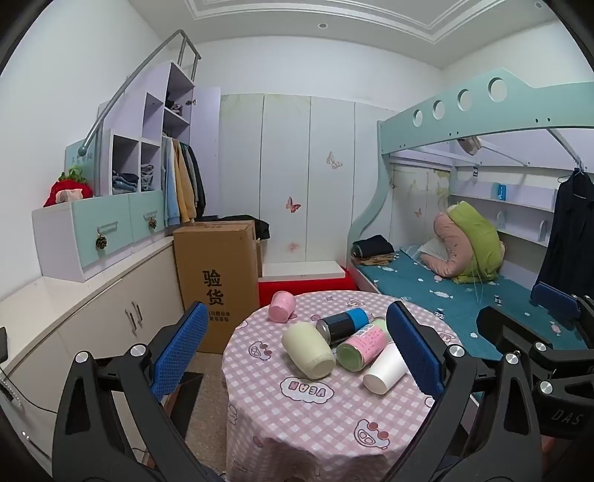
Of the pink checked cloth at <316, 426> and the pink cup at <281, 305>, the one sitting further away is the pink cup.
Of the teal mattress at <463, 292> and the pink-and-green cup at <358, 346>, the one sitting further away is the teal mattress.
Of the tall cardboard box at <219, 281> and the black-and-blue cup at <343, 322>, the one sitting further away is the tall cardboard box.
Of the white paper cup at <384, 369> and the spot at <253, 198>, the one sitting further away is the spot at <253, 198>.
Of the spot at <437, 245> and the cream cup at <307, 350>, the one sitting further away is the spot at <437, 245>.
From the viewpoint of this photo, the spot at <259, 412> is 29 centimetres away.
